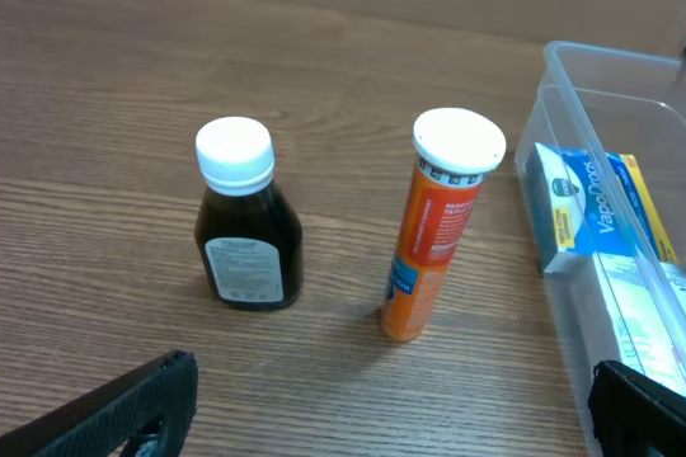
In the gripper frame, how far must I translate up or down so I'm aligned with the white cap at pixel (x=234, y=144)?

up 30 millimeters

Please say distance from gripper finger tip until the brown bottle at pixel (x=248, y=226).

roughly 116 millimeters

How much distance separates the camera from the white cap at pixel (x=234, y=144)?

roughly 165 millimeters

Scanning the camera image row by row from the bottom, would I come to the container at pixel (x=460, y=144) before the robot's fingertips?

no

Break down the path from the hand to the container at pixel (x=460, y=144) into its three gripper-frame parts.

right 24 millimeters, up 36 millimeters, forward 71 millimeters

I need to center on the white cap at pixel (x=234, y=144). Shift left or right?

left

